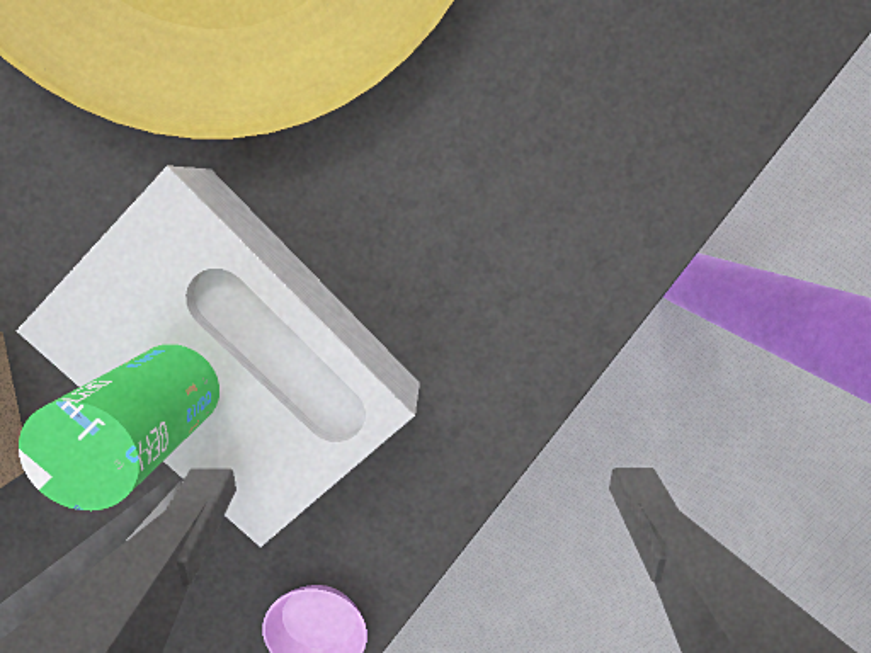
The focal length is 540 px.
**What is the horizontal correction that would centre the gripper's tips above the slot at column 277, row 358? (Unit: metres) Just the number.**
0.07

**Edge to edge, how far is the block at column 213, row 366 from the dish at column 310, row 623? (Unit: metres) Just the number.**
0.05

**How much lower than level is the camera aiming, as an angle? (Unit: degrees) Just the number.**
76

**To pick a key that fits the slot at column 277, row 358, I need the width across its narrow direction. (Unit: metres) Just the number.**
0.03

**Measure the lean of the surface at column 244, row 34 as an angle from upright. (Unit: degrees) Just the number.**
75

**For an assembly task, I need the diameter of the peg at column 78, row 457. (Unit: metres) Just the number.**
0.04

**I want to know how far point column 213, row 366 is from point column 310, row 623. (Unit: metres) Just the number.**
0.18

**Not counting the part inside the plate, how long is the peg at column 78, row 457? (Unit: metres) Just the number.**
0.06

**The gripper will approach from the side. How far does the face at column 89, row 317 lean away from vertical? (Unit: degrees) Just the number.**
90

